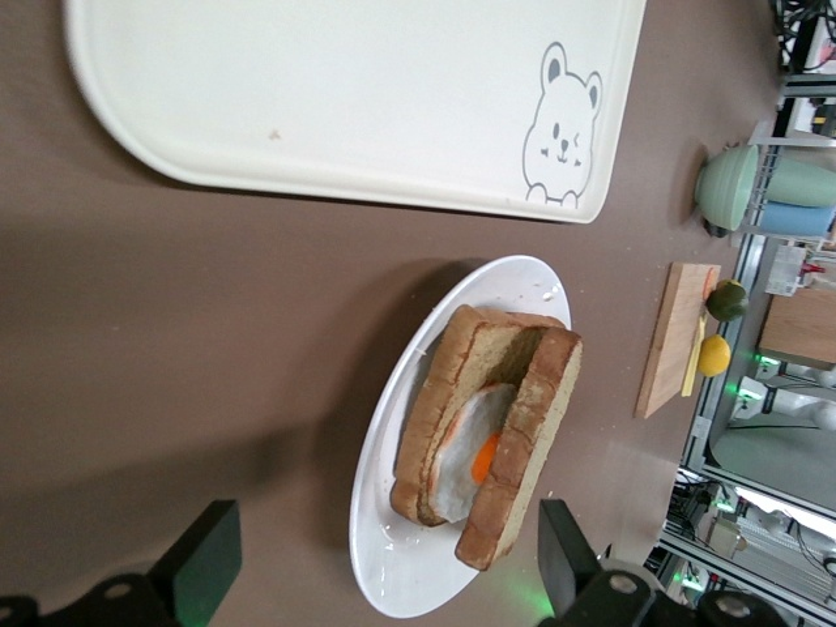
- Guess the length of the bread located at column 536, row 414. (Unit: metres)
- 0.135 m.
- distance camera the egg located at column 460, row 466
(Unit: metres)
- 0.294 m.
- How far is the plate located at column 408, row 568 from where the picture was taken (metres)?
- 0.320 m.
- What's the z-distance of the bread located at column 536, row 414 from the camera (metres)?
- 0.264 m.
